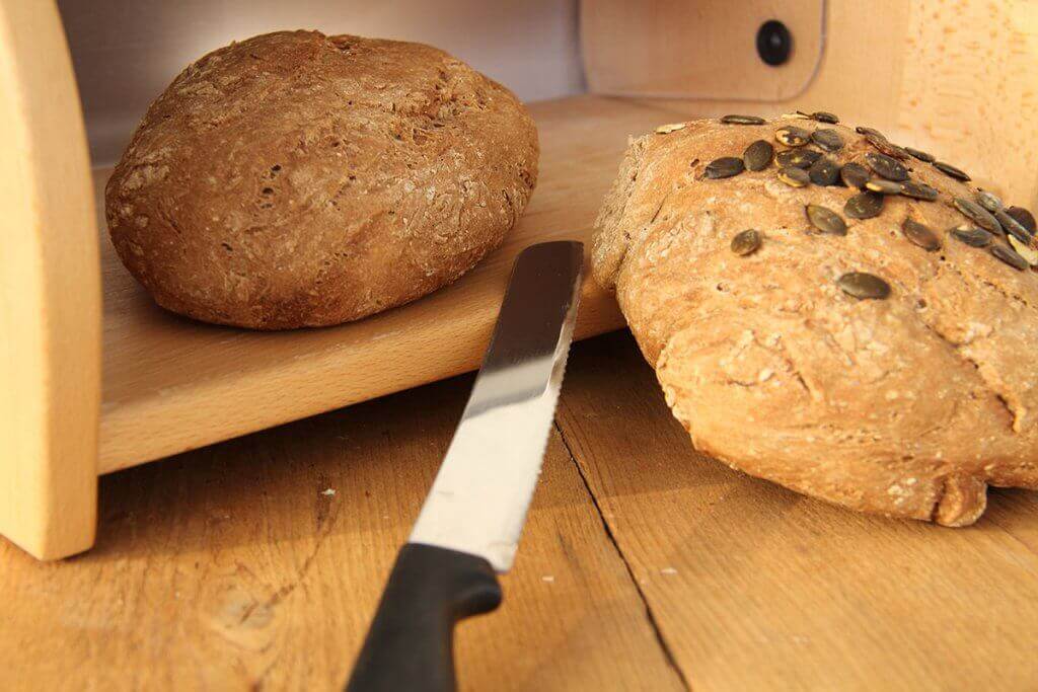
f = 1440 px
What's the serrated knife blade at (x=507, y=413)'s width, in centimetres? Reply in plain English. About 3.1 centimetres.
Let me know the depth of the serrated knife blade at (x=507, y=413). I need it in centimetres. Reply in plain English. 53.6 centimetres.
